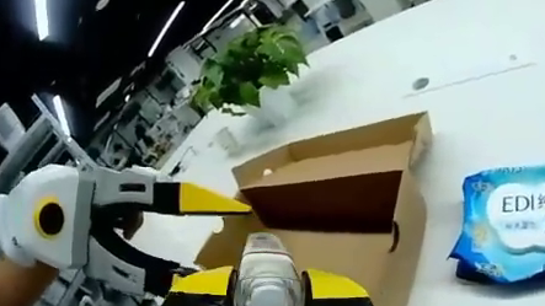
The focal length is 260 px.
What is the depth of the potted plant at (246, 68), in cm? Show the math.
True span: about 24.6 cm
Edges: (205, 60), (290, 77)
Span in pixels = sqrt((290 - 205)^2 + (77 - 60)^2) = 87 px
Depth = focal length * true span / span in pixels = 260 * 24.6 / 87 = 73.5 cm
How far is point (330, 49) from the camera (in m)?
1.05
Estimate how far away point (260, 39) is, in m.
0.70
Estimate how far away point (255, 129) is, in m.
0.92
